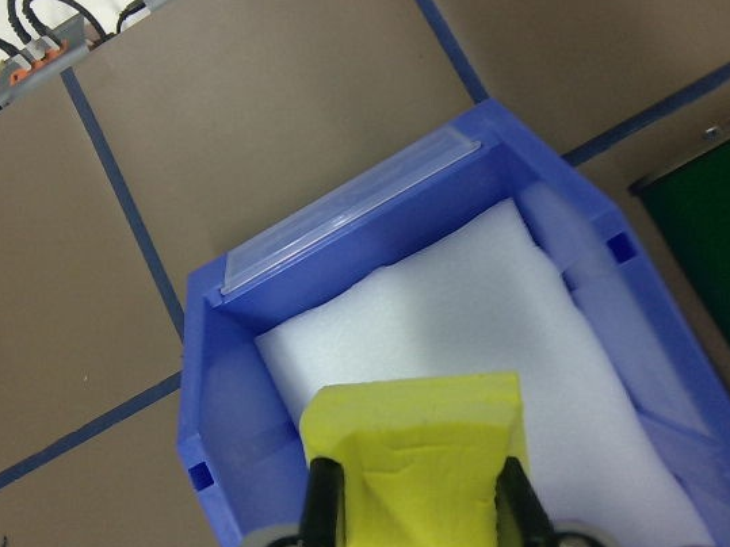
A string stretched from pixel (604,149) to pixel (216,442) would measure 27.6 centimetres.
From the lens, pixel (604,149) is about 37.6 centimetres away.
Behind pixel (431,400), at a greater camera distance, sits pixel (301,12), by 25.7 centimetres.
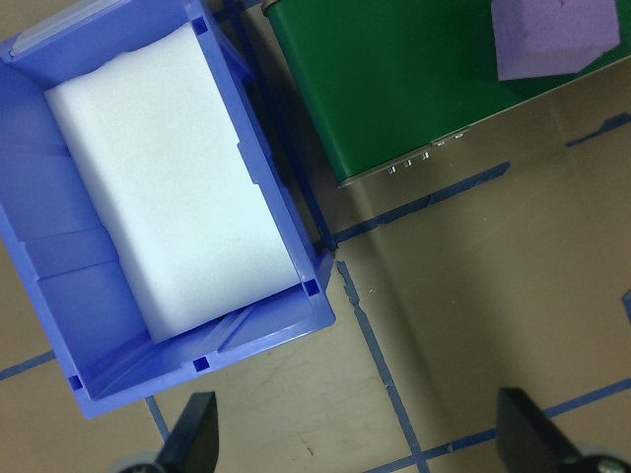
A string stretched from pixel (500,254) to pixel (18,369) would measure 51.9 centimetres.
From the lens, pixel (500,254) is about 43.5 centimetres away.
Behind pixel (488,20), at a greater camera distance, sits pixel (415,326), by 10.4 centimetres.
